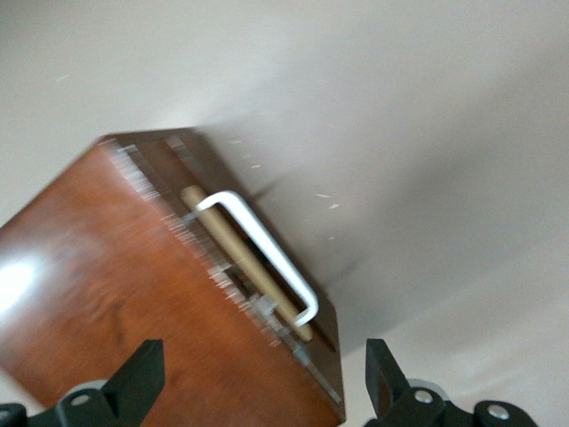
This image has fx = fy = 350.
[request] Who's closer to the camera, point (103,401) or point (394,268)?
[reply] Point (103,401)
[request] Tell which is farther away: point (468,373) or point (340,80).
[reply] Point (468,373)
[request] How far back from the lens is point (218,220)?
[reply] Approx. 13.5 inches
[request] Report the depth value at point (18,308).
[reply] Approx. 12.8 inches
